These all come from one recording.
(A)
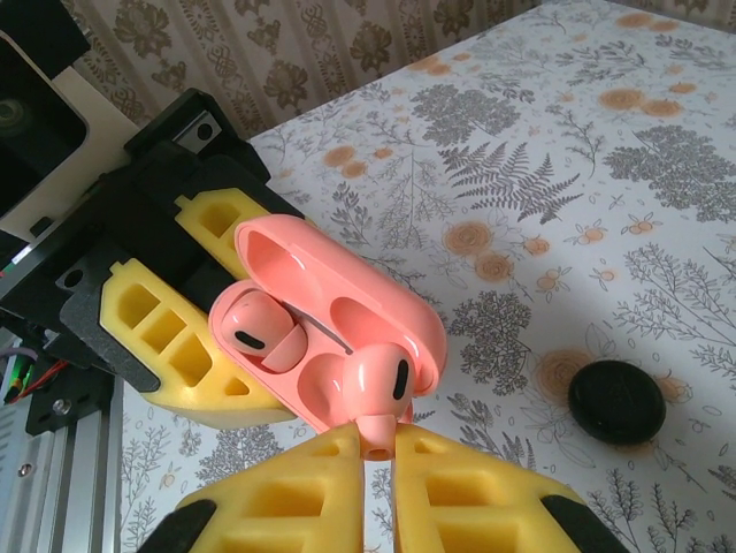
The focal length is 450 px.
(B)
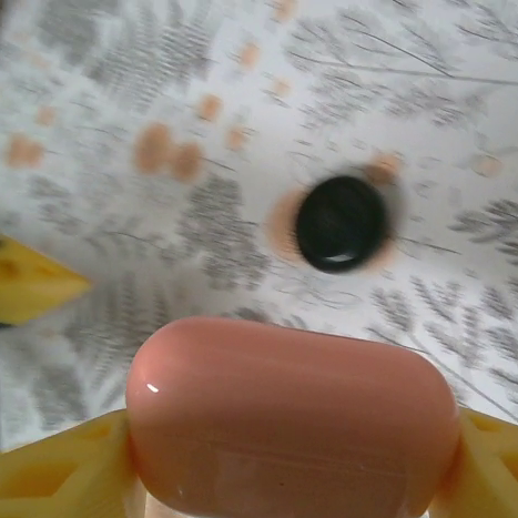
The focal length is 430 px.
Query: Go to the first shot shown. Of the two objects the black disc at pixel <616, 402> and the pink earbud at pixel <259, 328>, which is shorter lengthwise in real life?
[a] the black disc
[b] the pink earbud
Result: b
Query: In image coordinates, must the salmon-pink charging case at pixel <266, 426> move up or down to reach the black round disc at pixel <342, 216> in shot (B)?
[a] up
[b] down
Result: a
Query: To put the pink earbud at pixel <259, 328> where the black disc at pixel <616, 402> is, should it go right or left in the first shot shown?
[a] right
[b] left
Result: a
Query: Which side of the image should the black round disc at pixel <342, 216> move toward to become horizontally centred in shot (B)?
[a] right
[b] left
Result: b
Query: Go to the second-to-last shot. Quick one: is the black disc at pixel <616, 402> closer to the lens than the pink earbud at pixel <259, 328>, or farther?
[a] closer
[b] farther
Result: b
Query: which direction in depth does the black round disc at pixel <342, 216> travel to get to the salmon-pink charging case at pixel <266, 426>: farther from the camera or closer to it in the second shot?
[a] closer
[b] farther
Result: a
